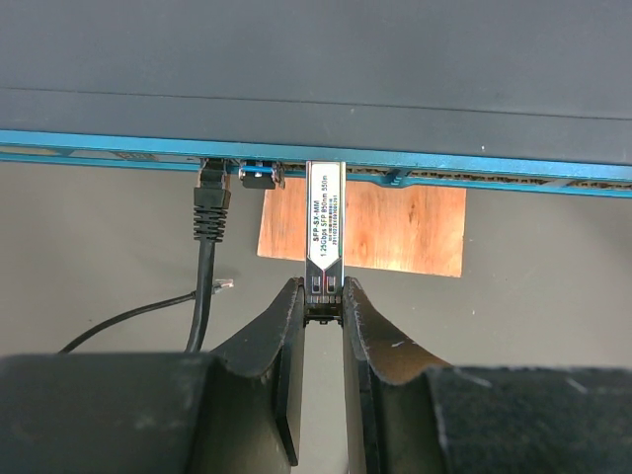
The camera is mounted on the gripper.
Point (407,314) and the grey labelled module @ (325,222): distance? Reply in plain English. -> It comes to 31.6 centimeters.
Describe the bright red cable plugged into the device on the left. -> The cable plugged in on the left is black, not red.
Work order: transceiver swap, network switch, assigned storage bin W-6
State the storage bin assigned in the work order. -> Bin W-6
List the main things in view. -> Network device, labelled SFP module, black cables, wooden piece, gripper fingers
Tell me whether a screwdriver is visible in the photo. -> No, there is no screwdriver in view.
